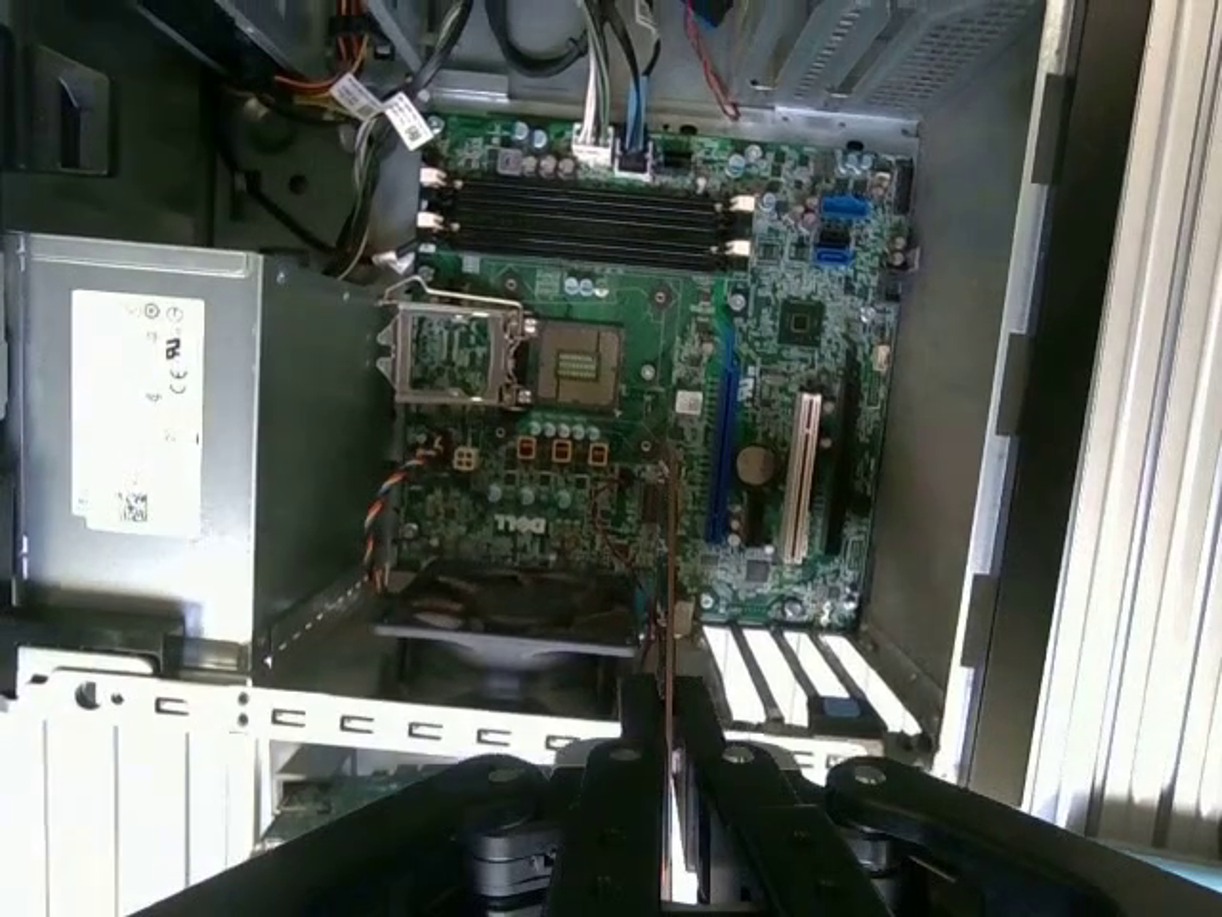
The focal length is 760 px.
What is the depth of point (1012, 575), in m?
0.24
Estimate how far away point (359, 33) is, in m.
0.34
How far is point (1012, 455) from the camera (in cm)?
23.5
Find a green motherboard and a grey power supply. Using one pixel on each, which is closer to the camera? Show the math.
Green motherboard: pixel (575, 409), depth ≈ 38.5 cm
Grey power supply: pixel (134, 409), depth ≈ 24.4 cm
Depths: 24.4 < 38.5
Closer to the camera: grey power supply
